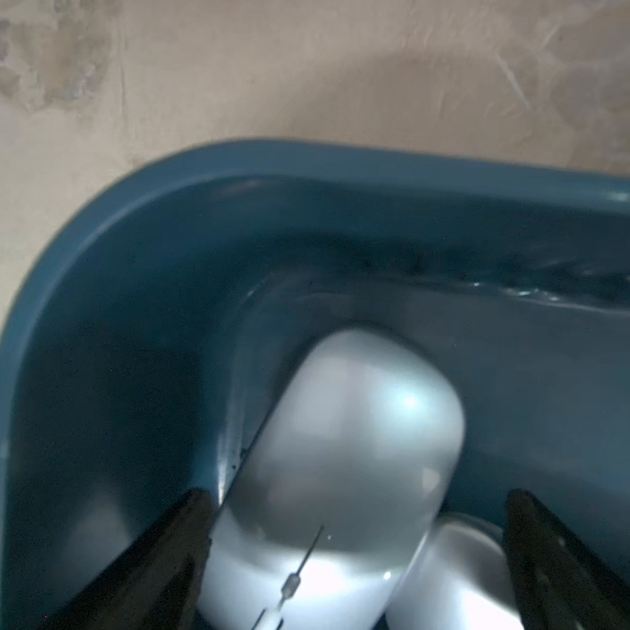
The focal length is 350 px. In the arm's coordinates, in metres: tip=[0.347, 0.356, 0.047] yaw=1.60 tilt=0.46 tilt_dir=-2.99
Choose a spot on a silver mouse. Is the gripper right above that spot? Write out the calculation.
Silver mouse: at (339, 437)
Where the gripper would land: (361, 504)
Gap right in the picture: about -0.006 m
Gap up in the picture: about 0.018 m
Picture right, in the arm's axes = (cos(yaw), sin(yaw)) = (cos(1.60), sin(1.60)) = (-0.029, 1.000)
Picture up, in the arm's axes = (-sin(yaw), cos(yaw)) = (-1.000, -0.029)
Move = gap right * picture right + gap up * picture up = -0.006 * (-0.029, 1.000) + 0.018 * (-1.000, -0.029) = (-0.018, -0.007) m
Goal = tip + move = (0.347, 0.356) + (-0.018, -0.007) = (0.329, 0.349) m
Length of the move = sqrt((-0.018)^2 + (-0.007)^2) = 0.019 m
Lined up (within 0.02 m)? 0.019 < 0.02, so yes
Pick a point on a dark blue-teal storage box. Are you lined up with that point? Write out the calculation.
Dark blue-teal storage box: at (351, 163)
Where the gripper would land: (361, 504)
Gap right in the picture: about 0.000 m
Gap up in the picture: about 0.073 m
Picture right, in the arm's axes = (cos(yaw), sin(yaw)) = (cos(1.60), sin(1.60)) = (-0.029, 1.000)
Picture up, in the arm's axes = (-sin(yaw), cos(yaw)) = (-1.000, -0.029)
Move = gap right * picture right + gap up * picture up = 0.000 * (-0.029, 1.000) + 0.073 * (-1.000, -0.029) = (-0.073, -0.002) m
Goal = tip + move = (0.347, 0.356) + (-0.073, -0.002) = (0.274, 0.354) m
Length of the move = sqrt((-0.073)^2 + (-0.002)^2) = 0.073 m
Lined up (within 0.02 m)? 0.073 >= 0.02, so no
